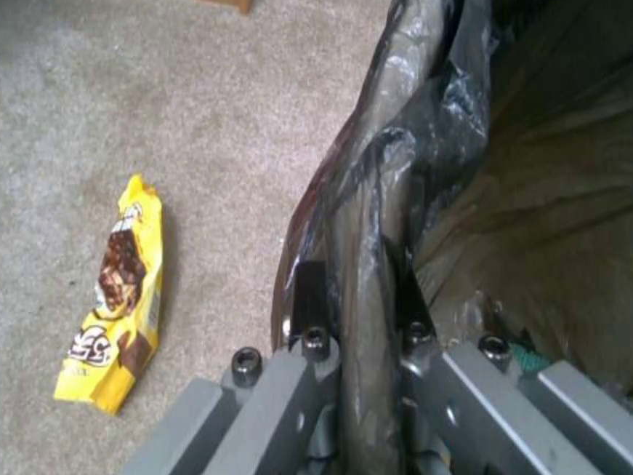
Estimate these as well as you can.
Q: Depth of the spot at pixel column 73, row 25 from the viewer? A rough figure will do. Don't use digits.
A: Fifty-three centimetres.
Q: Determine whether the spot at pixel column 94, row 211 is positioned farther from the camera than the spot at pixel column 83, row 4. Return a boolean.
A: False
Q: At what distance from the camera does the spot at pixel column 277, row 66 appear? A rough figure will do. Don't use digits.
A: Fifty-four centimetres.
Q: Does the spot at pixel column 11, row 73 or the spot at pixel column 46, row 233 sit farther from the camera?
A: The spot at pixel column 11, row 73.
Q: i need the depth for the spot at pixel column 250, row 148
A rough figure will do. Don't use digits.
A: Forty-seven centimetres.
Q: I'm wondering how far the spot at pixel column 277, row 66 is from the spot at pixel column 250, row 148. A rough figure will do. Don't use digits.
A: Thirteen centimetres.
